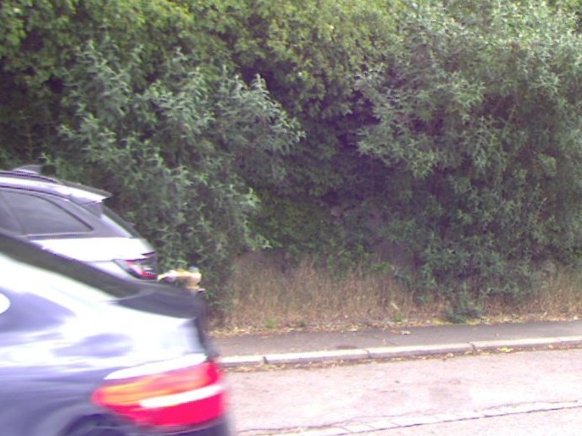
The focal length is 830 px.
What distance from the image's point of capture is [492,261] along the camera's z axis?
33.7ft

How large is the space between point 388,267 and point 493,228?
1464 mm

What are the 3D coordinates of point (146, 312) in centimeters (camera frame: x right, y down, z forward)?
(-38, 24, 223)

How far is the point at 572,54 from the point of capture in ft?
30.0

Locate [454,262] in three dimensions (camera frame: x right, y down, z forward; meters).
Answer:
(2.05, 0.53, 10.32)

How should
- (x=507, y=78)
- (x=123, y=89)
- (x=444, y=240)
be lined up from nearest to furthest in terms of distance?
(x=123, y=89), (x=507, y=78), (x=444, y=240)

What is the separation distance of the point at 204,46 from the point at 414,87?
232 cm

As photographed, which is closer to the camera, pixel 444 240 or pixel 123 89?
pixel 123 89

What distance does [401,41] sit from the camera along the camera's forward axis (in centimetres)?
1099

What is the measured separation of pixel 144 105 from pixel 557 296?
6165mm

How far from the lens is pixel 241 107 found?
8.23 metres

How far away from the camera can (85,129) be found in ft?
25.8

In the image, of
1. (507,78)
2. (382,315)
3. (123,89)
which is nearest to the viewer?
(123,89)

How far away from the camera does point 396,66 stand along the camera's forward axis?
33.5 ft

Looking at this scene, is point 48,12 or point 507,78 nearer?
point 48,12

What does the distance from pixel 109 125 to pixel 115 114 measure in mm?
156

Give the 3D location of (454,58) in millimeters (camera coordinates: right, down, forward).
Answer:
(1992, -1861, 10054)

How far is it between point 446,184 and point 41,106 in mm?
4693

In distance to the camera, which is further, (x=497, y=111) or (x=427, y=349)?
(x=497, y=111)

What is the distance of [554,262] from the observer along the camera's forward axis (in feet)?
39.3

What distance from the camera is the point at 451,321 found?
9602 mm

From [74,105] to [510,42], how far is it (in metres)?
4.63

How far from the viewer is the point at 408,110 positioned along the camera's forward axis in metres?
9.43
